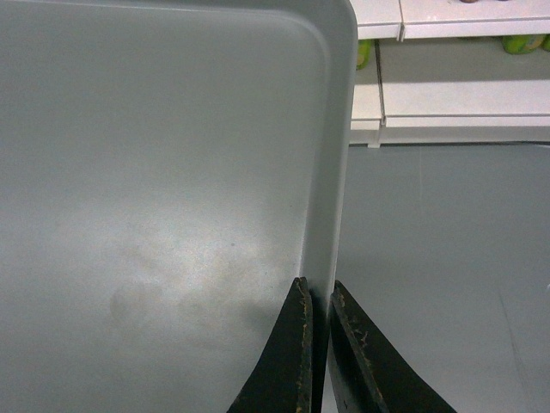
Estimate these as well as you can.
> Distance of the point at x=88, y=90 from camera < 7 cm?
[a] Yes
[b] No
[b]
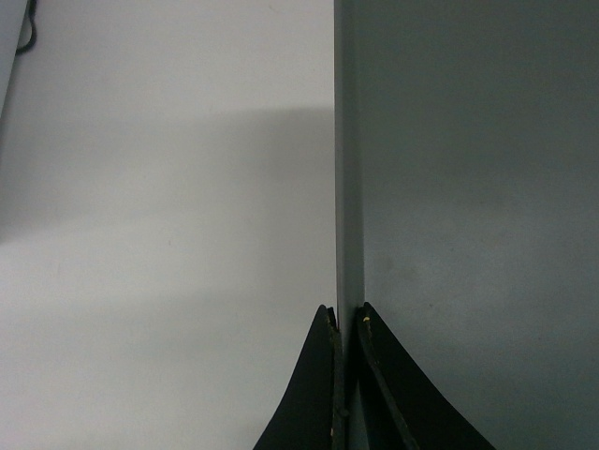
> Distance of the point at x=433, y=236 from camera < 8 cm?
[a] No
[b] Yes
[a]
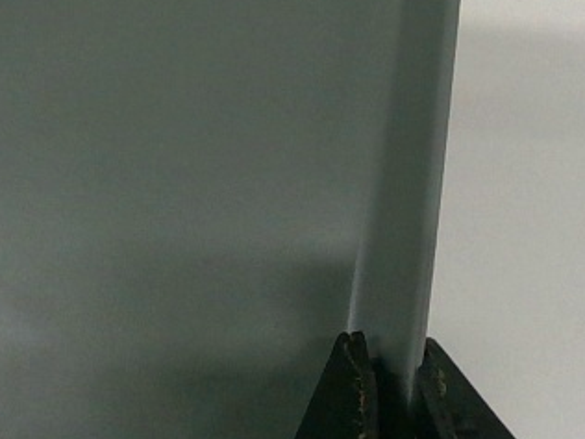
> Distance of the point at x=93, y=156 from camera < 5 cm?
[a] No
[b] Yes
[a]
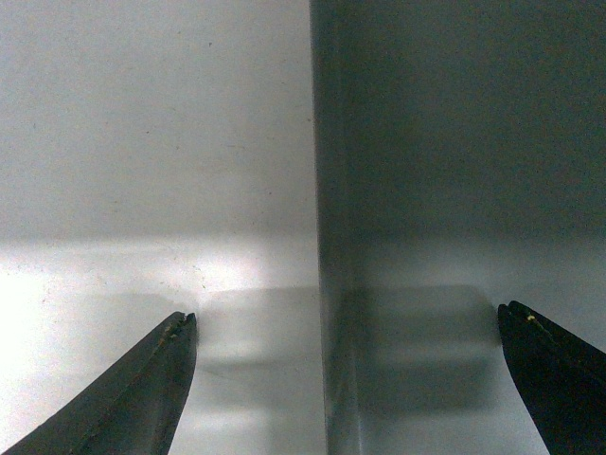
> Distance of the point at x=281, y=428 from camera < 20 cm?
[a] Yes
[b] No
[a]
